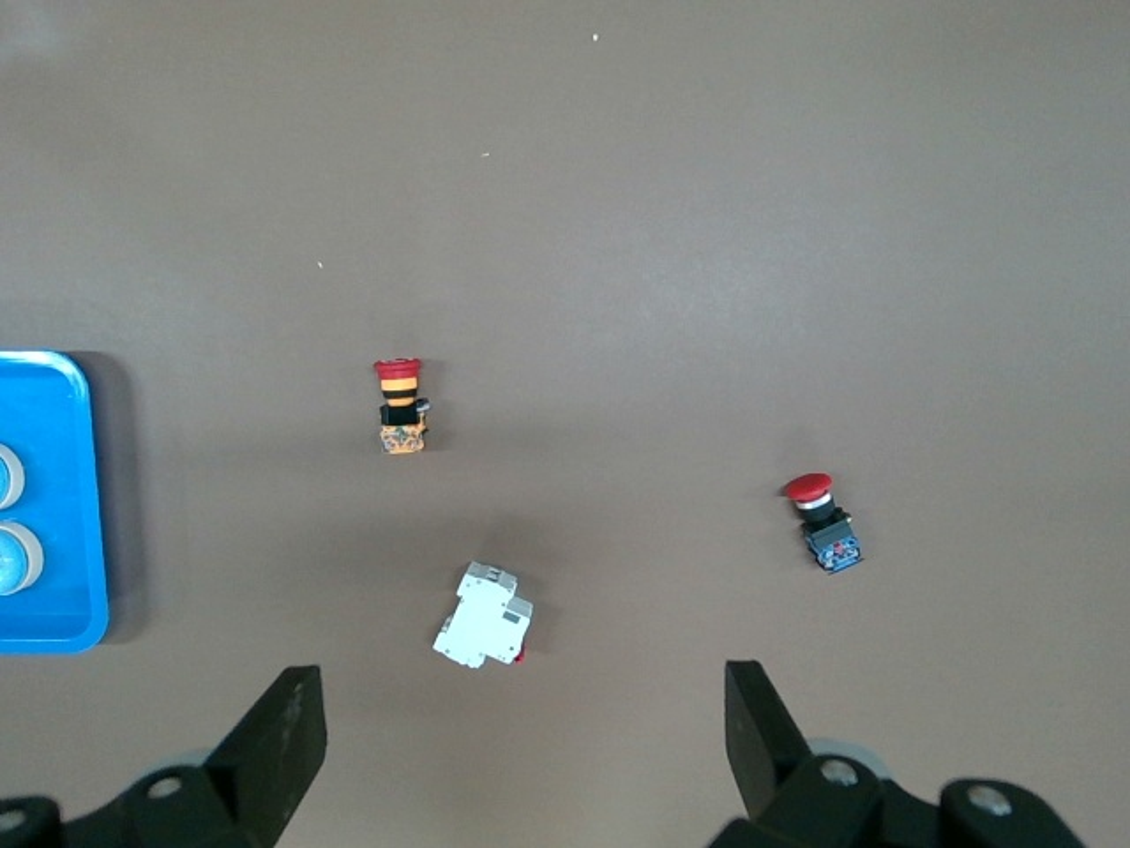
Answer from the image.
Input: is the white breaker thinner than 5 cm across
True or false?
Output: false
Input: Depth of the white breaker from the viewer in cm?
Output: about 57.1 cm
